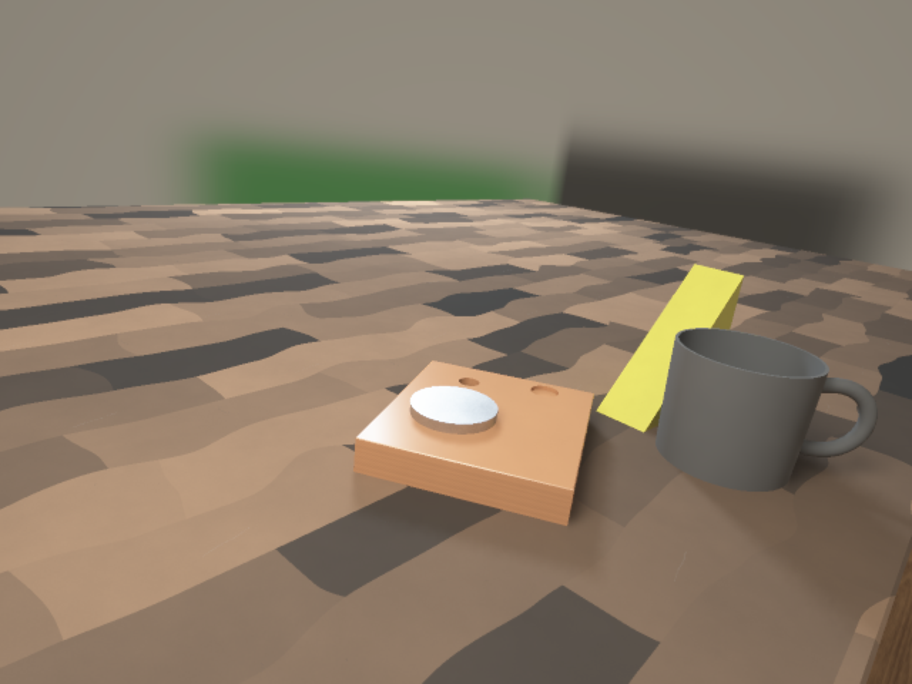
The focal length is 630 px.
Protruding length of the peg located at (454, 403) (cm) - 0.7 centimeters
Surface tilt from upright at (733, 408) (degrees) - 2°
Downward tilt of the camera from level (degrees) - 19°
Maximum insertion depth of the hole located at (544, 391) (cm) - 0.3 centimeters
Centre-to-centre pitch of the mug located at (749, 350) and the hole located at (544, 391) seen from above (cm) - 12.2 centimeters
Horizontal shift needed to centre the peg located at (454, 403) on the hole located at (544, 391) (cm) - 8.2 centimeters
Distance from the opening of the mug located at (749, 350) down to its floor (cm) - 7.2 centimeters
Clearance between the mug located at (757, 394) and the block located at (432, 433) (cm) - 4.5 centimeters
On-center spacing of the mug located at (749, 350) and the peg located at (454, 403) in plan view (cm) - 18.3 centimeters
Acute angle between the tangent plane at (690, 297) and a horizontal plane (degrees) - 44°
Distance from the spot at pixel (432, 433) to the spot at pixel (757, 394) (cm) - 18.7 centimeters
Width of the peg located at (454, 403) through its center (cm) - 5.4 centimeters
